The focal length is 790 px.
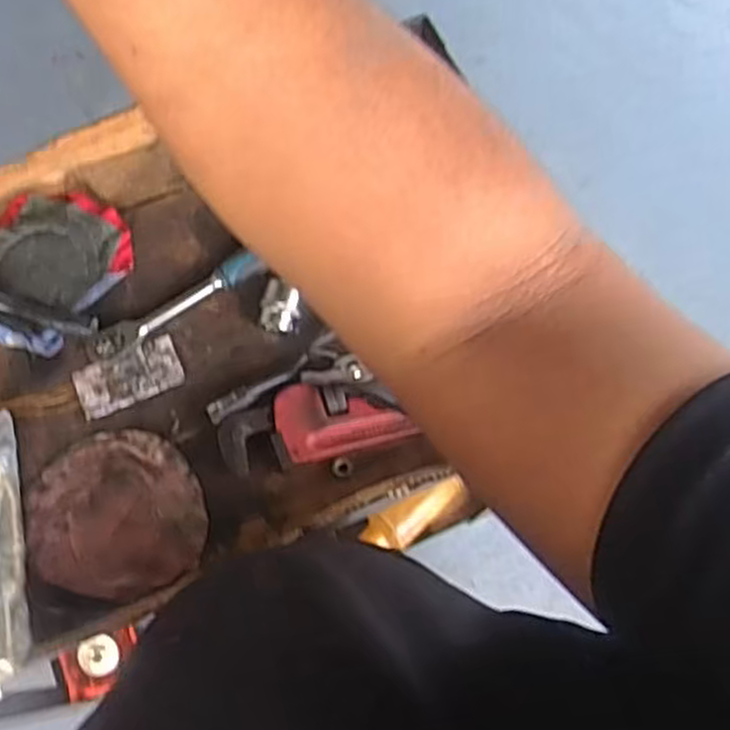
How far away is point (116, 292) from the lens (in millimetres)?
778

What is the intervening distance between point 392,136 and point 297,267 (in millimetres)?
58

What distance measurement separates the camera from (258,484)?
705 mm

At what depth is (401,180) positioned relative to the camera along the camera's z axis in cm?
24.7

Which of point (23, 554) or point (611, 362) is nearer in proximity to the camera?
point (611, 362)

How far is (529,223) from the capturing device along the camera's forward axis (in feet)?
0.859

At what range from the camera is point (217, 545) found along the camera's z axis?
0.694 m

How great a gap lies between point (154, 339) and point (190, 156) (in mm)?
523

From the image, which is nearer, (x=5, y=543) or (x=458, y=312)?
(x=458, y=312)

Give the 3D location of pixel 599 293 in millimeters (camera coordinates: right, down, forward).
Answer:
(75, -23, 260)

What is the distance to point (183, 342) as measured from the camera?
2.503 ft

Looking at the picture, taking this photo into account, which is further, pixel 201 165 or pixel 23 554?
pixel 23 554

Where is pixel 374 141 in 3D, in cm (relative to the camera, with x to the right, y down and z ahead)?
(0.3, -6.9, 24.2)

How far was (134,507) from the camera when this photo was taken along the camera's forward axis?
696 millimetres

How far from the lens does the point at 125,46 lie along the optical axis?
240 mm

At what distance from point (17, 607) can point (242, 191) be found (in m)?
0.519

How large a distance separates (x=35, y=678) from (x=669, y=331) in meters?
0.578

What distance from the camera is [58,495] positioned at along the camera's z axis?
2.287 feet

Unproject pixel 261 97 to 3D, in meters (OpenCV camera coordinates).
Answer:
(-0.032, -0.082, 0.237)

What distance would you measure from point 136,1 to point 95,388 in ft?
1.839

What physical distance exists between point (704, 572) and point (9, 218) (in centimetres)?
75.3
